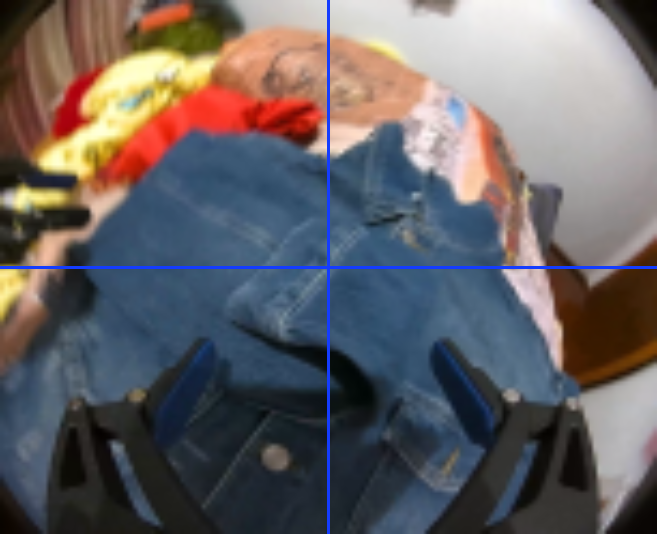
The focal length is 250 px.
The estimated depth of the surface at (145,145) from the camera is 23.4 centimetres.
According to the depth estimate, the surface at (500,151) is 42.5 centimetres from the camera.
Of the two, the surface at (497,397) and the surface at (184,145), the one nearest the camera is the surface at (497,397).
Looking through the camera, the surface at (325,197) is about 20.3 centimetres away.
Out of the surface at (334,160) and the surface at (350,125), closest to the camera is the surface at (334,160).
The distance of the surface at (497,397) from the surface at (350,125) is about 38.5 centimetres.
